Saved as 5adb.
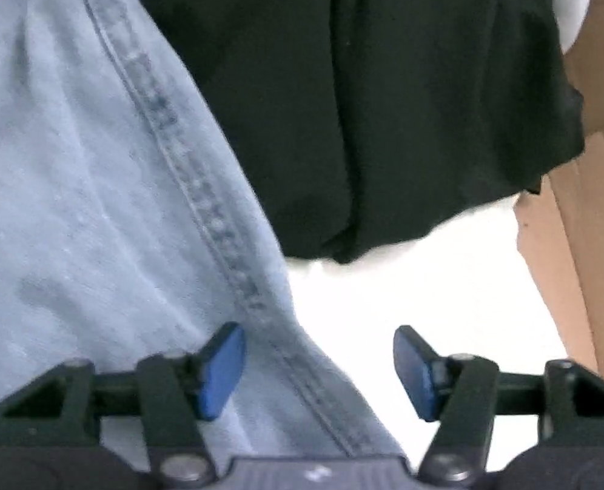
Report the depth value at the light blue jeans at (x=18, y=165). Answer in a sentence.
I'd estimate 4.7in.
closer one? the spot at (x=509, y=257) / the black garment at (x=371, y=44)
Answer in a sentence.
The black garment at (x=371, y=44) sits closer.
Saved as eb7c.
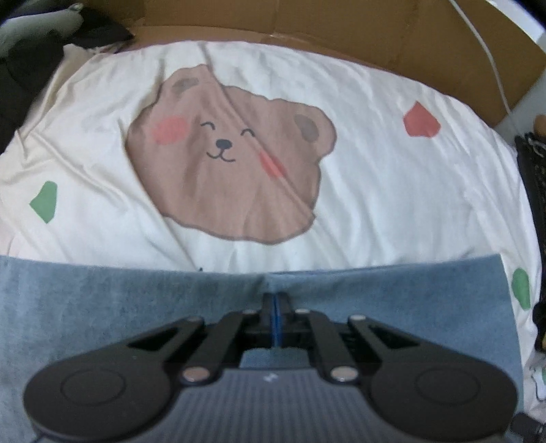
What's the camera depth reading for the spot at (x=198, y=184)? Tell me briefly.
Maybe 7.9in.
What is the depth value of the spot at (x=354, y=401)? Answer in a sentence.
I'd say 1.8in.
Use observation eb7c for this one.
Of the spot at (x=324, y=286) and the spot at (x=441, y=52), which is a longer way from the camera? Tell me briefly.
Looks like the spot at (x=441, y=52).
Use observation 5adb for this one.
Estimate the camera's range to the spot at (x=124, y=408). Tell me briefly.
Depth: 3.4in.
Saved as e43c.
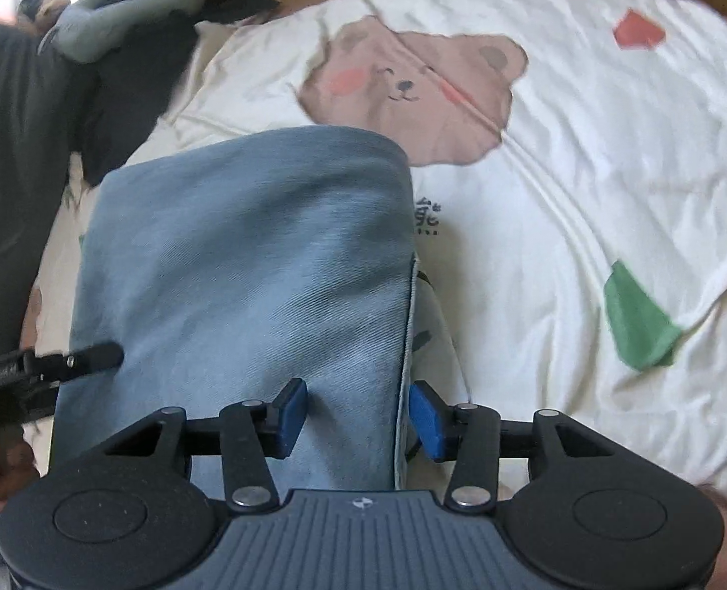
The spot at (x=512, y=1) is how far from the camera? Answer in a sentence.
That's 10.3in.
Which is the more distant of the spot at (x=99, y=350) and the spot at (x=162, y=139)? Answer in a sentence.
The spot at (x=162, y=139), it's more distant.
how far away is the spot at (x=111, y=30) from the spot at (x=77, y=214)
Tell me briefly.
11.4in or so.
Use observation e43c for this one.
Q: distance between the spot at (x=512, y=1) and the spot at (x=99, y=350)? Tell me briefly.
approx 18.2in
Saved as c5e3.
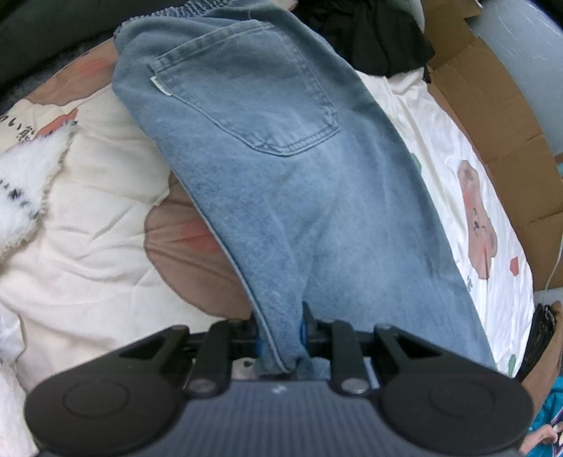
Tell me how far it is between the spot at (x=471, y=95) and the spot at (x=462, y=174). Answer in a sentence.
They're about 11.1in apart.
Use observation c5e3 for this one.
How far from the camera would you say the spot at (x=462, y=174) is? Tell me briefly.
About 14.9in.
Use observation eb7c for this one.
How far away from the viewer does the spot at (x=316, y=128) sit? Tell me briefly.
Estimated at 9.3in.
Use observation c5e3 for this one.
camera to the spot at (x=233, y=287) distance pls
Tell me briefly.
Maybe 7.7in.
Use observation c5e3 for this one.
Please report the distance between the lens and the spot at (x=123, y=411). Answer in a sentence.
The camera is 1.6in from the spot at (x=123, y=411).
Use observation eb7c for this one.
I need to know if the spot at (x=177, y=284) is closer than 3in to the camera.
no
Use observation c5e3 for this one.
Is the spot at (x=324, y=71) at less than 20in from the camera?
yes
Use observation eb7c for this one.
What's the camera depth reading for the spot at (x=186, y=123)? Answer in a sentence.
The camera is 8.7in from the spot at (x=186, y=123).
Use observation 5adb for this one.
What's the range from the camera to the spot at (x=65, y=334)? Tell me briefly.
Somewhere near 4.7in.
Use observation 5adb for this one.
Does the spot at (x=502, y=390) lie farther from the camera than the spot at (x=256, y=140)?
no
